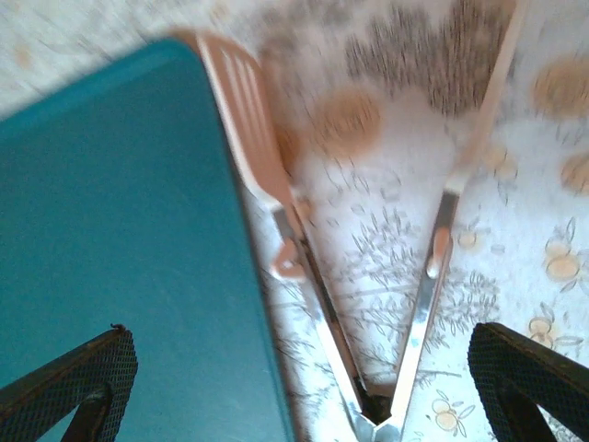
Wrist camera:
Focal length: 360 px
measured depth of the spot at x=290, y=425: 20.5 cm.
measured depth of the spot at x=413, y=55: 18.4 cm.
closest to lens, the spot at x=294, y=50 or the spot at x=457, y=151: The spot at x=457, y=151.
more remote of the spot at x=463, y=44 and the spot at x=308, y=92: The spot at x=308, y=92.
dist the spot at x=308, y=92 to the spot at x=32, y=47: 23.1 cm.
